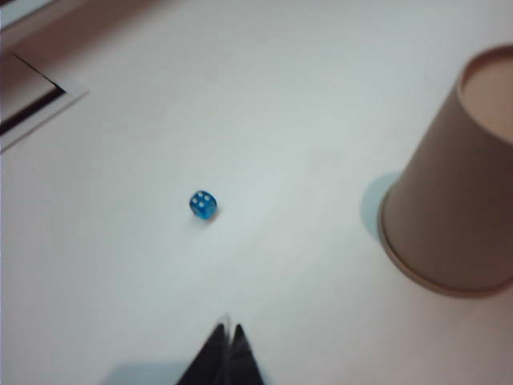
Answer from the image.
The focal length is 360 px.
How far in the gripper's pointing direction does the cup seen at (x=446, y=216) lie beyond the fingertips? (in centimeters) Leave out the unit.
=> 5.6
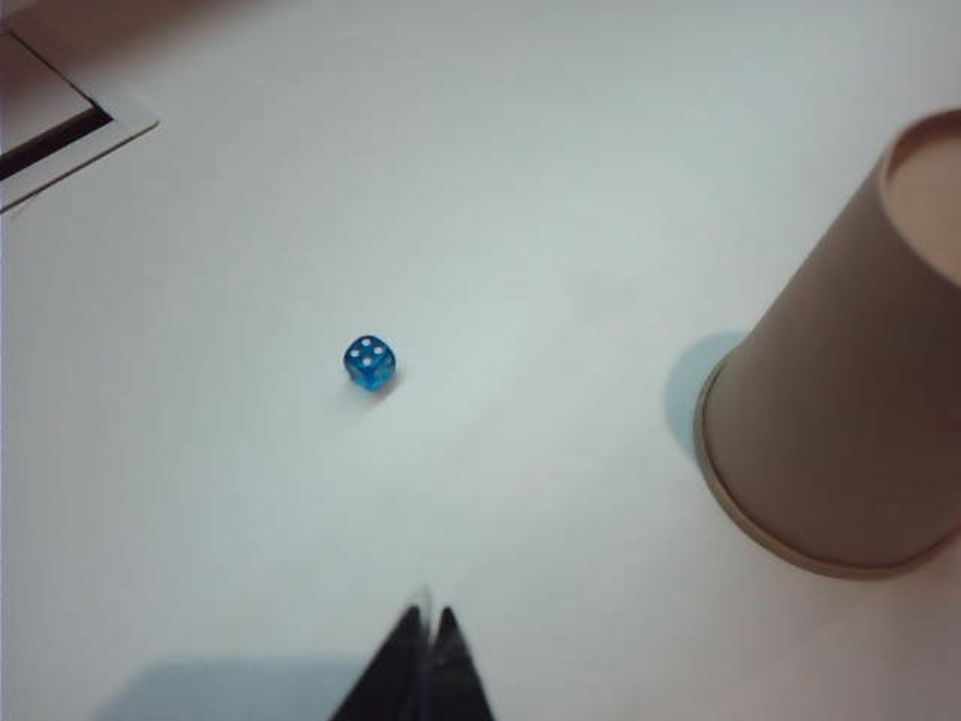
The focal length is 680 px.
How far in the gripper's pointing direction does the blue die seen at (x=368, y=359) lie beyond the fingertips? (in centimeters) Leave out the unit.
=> 11.0
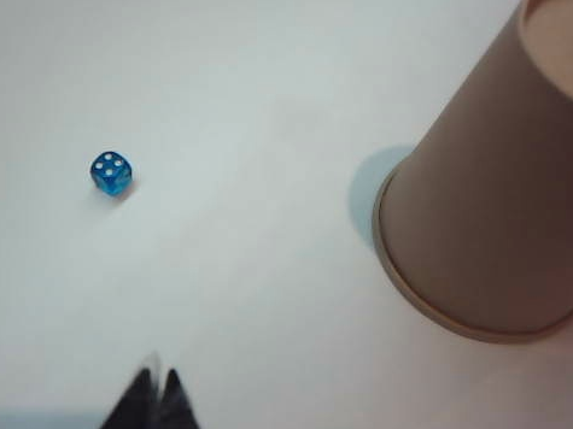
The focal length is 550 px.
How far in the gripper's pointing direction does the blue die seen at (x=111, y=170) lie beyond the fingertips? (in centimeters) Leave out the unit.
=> 11.0
